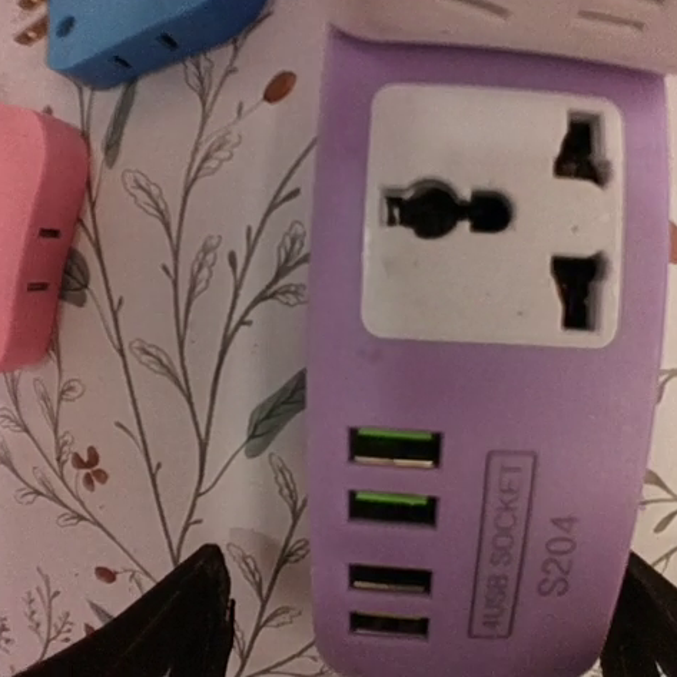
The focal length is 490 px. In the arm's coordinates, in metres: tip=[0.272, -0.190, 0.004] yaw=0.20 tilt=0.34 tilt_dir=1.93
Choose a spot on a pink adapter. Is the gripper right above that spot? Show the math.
Pink adapter: at (23, 161)
Going straight down, the gripper lands at: (413, 578)
Gap right in the picture ≈ -0.084 m
Gap up in the picture ≈ 0.089 m
Picture right, in the arm's axes = (cos(yaw), sin(yaw)) = (cos(0.20), sin(0.20)) = (0.980, 0.199)
Picture up, in the arm's axes = (-sin(yaw), cos(yaw)) = (-0.199, 0.980)
Move = gap right × picture right + gap up × picture up = -0.084 × (0.980, 0.199) + 0.089 × (-0.199, 0.980) = (-0.100, 0.071) m
Goal = tip + move = (0.272, -0.190) + (-0.100, 0.071) = (0.172, -0.119) m
Length of the move = √((-0.100)² + 0.071²) = 0.123 m
Lined up (within 0.02 m)? 0.123 ≥ 0.02, so no
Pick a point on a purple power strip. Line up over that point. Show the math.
Purple power strip: at (546, 427)
Going straight down, the gripper lands at: (413, 578)
Gap right in the picture ≈ 0.020 m
Gap up in the picture ≈ 0.041 m
Picture right, in the arm's axes = (cos(yaw), sin(yaw)) = (cos(0.20), sin(0.20)) = (0.980, 0.199)
Picture up, in the arm's axes = (-sin(yaw), cos(yaw)) = (-0.199, 0.980)
Move = gap right × picture right + gap up × picture up = 0.020 × (0.980, 0.199) + 0.041 × (-0.199, 0.980) = (0.011, 0.044) m
Goal = tip + move = (0.272, -0.190) + (0.011, 0.044) = (0.283, -0.146) m
Length of the move = √(0.011² + 0.044²) = 0.045 m
Lined up to begin with (within 0.02 m)? 0.045 ≥ 0.02, so no
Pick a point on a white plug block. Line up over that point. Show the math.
White plug block: at (463, 286)
Going straight down, the gripper lands at: (413, 578)
Gap right in the picture ≈ 0.008 m
Gap up in the picture ≈ 0.060 m
Picture right, in the arm's axes = (cos(yaw), sin(yaw)) = (cos(0.20), sin(0.20)) = (0.980, 0.199)
Picture up, in the arm's axes = (-sin(yaw), cos(yaw)) = (-0.199, 0.980)
Move = gap right × picture right + gap up × picture up = 0.008 × (0.980, 0.199) + 0.060 × (-0.199, 0.980) = (-0.004, 0.060) m
Goal = tip + move = (0.272, -0.190) + (-0.004, 0.060) = (0.268, -0.130) m
Length of the move = √((-0.004)² + 0.060²) = 0.060 m
Lined up to begin with (within 0.02 m)? 0.060 ≥ 0.02, so no
